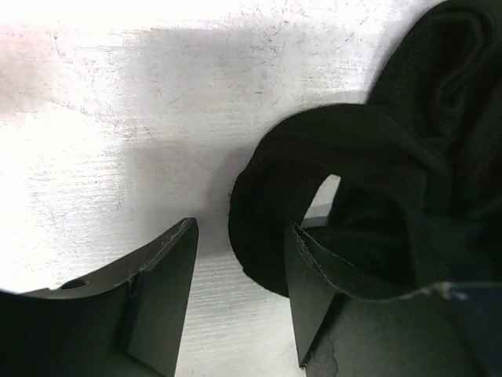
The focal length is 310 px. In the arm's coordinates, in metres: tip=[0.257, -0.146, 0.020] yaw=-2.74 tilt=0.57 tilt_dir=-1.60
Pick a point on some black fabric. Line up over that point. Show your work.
Black fabric: pixel (416, 152)
Where the gripper would land: (238, 226)
Offset right in the image ≈ 0.081 m
Offset up in the image ≈ 0.035 m
Image right, in the arm's axes = (cos(yaw), sin(yaw)) = (cos(-2.74), sin(-2.74)) = (-0.920, -0.391)
Image up, in the arm's axes = (-sin(yaw), cos(yaw)) = (0.391, -0.920)
Move = offset right * image right + offset up * image up = 0.081 * (-0.920, -0.391) + 0.035 * (0.391, -0.920) = (-0.061, -0.064) m
Goal = tip + move = (0.257, -0.146) + (-0.061, -0.064) = (0.196, -0.210) m
Distance to move = sqrt((-0.061)^2 + (-0.064)^2) = 0.088 m
Lined up before moving (within 0.02 m)? 0.088 >= 0.02, so no
